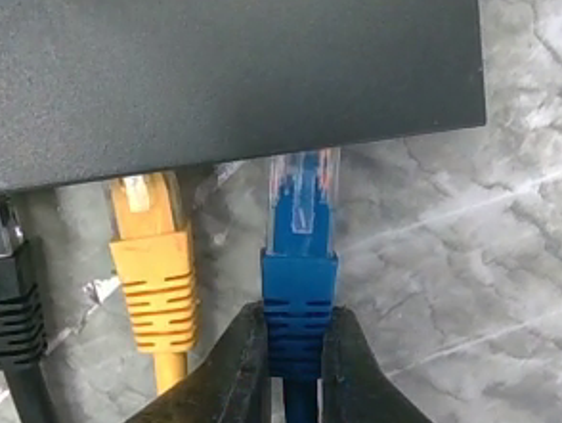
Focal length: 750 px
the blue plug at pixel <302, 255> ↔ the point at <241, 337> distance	1.7 centimeters.
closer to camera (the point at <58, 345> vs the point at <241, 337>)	The point at <241, 337>.
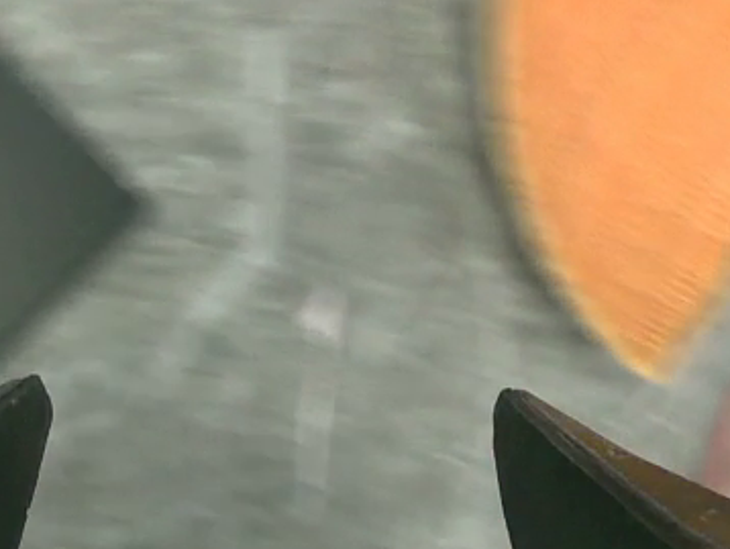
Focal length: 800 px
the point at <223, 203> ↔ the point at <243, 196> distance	0.9 centimeters.
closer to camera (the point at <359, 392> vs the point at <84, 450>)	The point at <84, 450>.
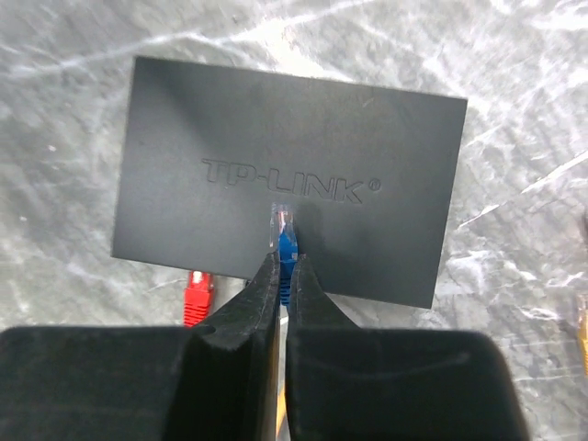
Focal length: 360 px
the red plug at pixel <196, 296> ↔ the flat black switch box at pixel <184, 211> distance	4.4 centimeters.
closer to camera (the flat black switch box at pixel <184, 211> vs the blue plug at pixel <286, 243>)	The blue plug.
